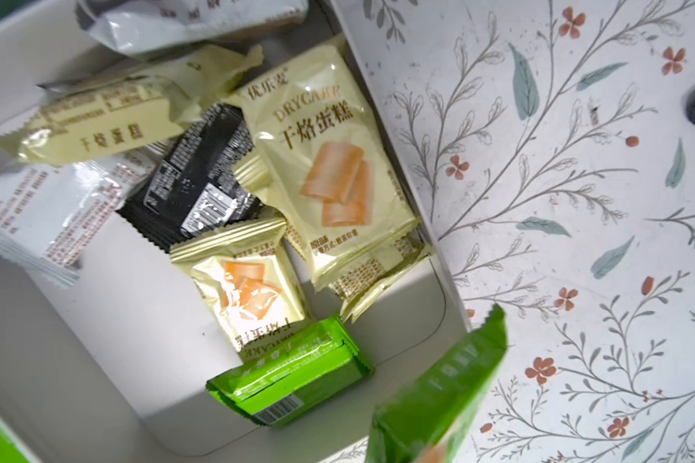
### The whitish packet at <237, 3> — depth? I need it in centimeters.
About 13.0 cm.

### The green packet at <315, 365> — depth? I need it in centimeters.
About 19.2 cm.

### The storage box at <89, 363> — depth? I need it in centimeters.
About 19.7 cm.

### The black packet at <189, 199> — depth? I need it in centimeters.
About 17.3 cm.

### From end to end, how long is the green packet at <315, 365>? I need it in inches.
About 2.8 in.

